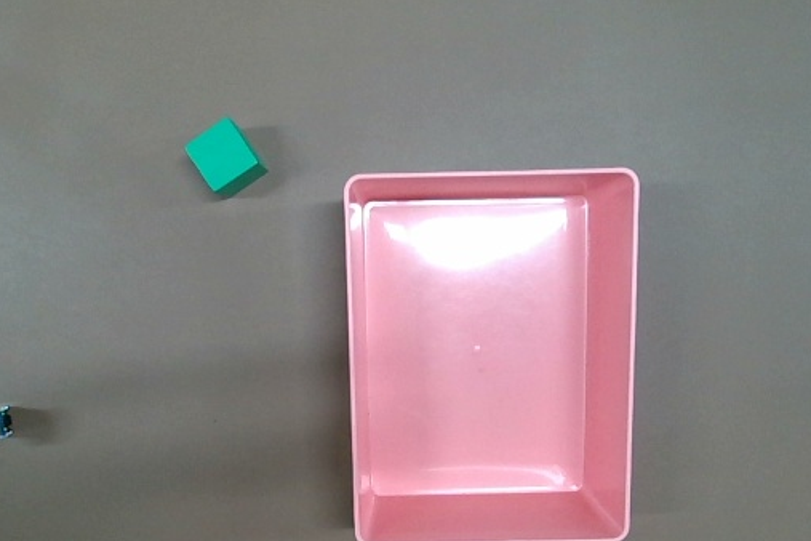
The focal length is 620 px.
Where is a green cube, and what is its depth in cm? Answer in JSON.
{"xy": [223, 156], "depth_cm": 55.4}
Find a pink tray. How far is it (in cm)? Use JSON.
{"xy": [493, 280], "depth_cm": 61.1}
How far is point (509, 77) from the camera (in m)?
0.59
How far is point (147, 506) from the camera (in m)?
0.65
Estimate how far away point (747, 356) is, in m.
0.62
